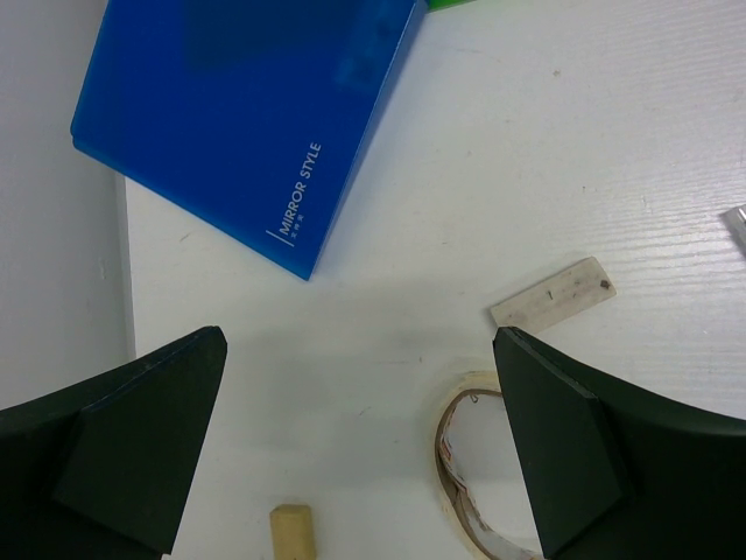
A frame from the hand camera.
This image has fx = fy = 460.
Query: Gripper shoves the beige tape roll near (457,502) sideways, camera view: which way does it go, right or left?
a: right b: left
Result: a
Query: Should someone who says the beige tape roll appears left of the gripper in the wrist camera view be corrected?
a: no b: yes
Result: b
